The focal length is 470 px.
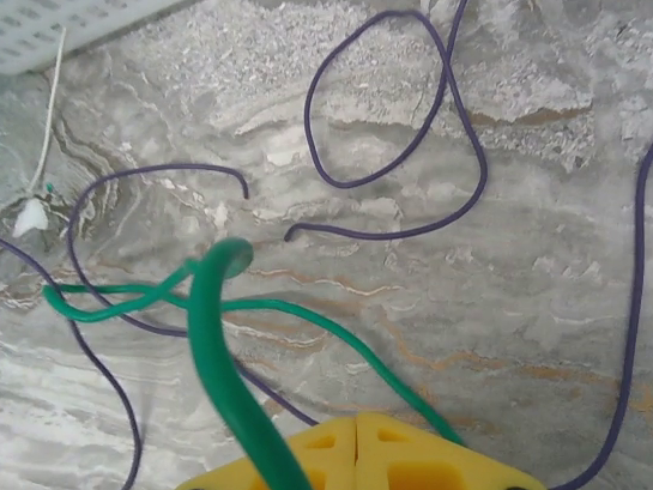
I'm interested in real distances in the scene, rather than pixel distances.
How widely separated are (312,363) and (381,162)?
2.63 inches

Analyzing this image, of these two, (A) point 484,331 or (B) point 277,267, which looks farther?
(B) point 277,267

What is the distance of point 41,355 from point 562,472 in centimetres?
18.7

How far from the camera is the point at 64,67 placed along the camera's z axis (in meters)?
0.241

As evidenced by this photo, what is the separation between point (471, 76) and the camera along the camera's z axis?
147 millimetres

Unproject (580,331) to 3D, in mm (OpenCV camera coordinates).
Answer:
(63, 22, 113)

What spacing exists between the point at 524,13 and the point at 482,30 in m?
0.013

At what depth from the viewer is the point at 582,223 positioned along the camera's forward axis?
0.394 feet

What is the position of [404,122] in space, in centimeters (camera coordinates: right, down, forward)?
(2.5, -4.0, 15.2)

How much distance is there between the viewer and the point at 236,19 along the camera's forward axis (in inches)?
7.86

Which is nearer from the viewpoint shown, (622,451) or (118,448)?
(622,451)

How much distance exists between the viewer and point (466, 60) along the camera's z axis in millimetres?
149

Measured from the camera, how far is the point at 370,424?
0.084 m

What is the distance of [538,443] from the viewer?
0.357 feet

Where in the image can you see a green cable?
(221, 357)

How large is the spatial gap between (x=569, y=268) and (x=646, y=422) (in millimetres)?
40

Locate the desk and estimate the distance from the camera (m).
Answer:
(540,273), 0.121 m

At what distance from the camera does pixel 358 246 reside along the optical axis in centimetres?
14.5
